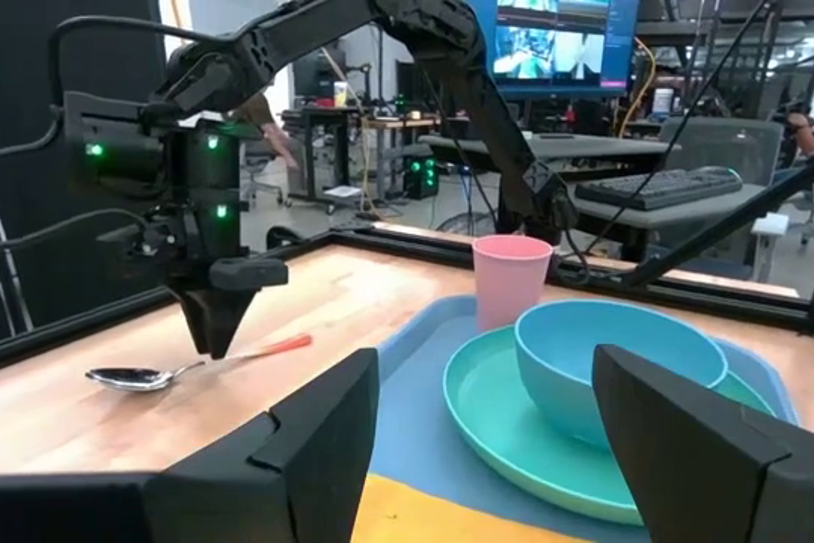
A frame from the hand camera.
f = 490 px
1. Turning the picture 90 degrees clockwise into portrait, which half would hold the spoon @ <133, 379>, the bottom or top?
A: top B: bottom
A: top
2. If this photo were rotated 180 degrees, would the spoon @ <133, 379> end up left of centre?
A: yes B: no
B: no
